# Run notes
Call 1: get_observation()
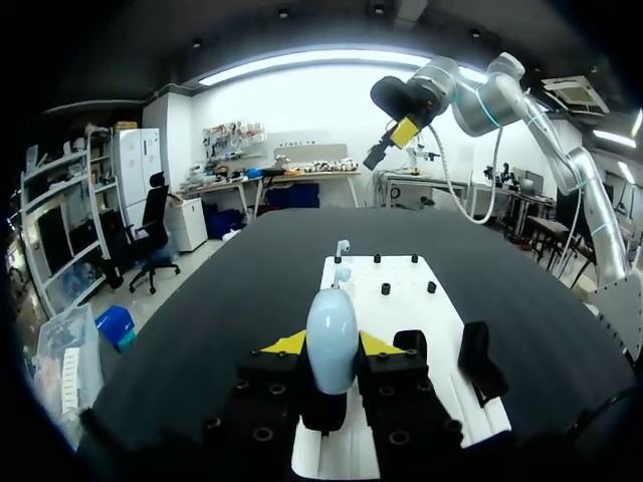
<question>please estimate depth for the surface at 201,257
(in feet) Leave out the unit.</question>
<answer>6.9</answer>
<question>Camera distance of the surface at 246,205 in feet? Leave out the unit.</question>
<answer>9.3</answer>
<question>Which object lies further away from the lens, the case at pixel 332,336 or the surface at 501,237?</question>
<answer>surface at 501,237</answer>
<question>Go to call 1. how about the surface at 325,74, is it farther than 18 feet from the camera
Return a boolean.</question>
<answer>False</answer>
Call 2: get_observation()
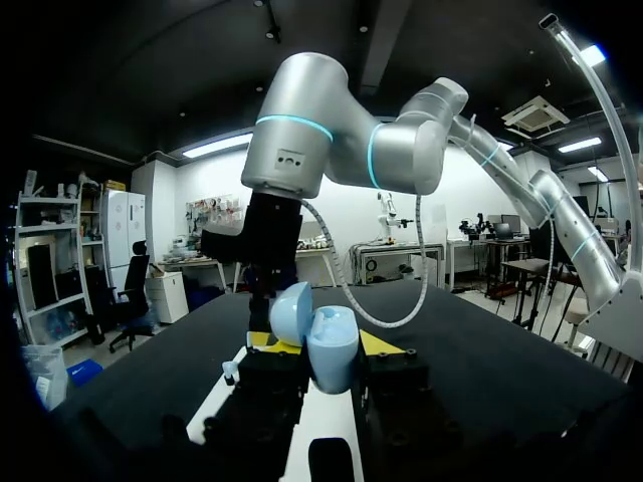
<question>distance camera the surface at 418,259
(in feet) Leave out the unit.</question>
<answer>10.1</answer>
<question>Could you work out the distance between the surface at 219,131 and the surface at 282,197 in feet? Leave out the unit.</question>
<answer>11.1</answer>
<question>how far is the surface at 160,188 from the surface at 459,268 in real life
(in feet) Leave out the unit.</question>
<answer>17.2</answer>
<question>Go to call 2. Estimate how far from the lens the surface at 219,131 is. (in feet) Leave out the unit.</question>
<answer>8.2</answer>
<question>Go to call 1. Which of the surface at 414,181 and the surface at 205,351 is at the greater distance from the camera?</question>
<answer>surface at 414,181</answer>
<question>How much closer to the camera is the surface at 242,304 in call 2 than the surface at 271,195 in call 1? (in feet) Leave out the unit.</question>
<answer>7.0</answer>
